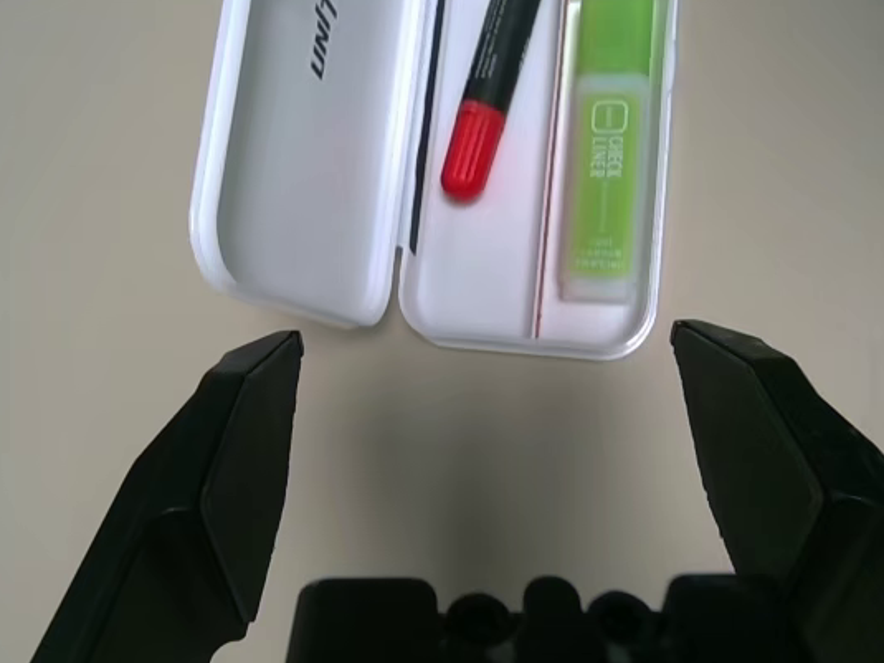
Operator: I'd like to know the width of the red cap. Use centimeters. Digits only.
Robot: 1.6
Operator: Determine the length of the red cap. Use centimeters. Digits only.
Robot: 3.5
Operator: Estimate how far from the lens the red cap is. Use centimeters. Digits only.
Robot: 22.8
